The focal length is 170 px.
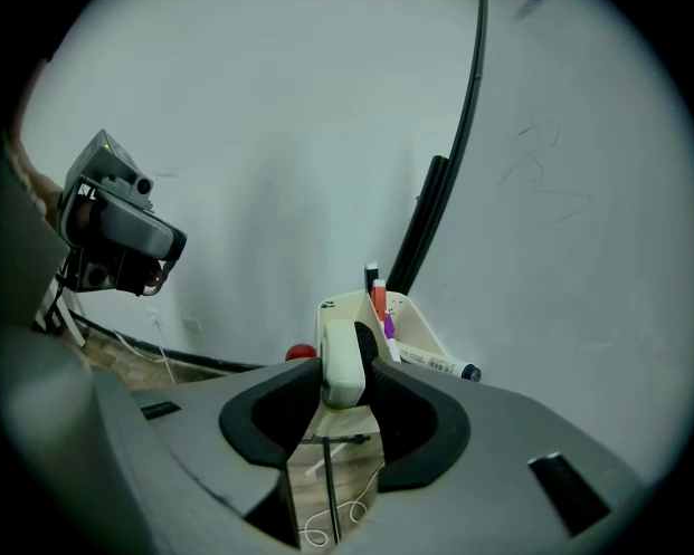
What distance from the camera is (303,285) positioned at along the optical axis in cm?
69.9

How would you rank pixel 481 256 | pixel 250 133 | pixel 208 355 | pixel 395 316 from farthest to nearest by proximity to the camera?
1. pixel 208 355
2. pixel 250 133
3. pixel 395 316
4. pixel 481 256

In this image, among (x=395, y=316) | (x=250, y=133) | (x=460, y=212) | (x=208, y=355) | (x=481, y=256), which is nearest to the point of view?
(x=481, y=256)

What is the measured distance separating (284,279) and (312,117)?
599 mm

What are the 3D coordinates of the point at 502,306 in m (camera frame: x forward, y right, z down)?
(0.086, 0.101, 0.020)

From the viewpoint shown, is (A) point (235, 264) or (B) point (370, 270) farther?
(A) point (235, 264)

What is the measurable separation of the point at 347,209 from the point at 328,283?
0.31 metres

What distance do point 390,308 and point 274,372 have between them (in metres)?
0.15

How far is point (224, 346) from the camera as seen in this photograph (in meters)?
0.78

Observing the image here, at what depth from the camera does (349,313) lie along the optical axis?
191 millimetres

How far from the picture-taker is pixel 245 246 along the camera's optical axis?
57.1 centimetres

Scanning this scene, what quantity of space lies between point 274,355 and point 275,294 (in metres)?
0.43

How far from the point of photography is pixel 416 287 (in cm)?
18.8

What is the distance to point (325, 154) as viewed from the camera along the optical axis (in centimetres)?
48.2

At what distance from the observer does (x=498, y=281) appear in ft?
0.30

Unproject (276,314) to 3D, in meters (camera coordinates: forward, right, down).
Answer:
(0.743, -0.326, 0.172)

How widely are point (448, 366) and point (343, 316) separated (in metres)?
0.12

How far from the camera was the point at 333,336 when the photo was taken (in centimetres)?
11.2

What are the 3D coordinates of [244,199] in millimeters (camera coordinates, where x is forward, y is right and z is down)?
(495, -352, -266)

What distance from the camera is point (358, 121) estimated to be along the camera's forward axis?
44.1 centimetres

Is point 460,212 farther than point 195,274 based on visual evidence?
No

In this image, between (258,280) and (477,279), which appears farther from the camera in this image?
(258,280)

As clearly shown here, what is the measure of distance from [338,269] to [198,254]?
574 mm
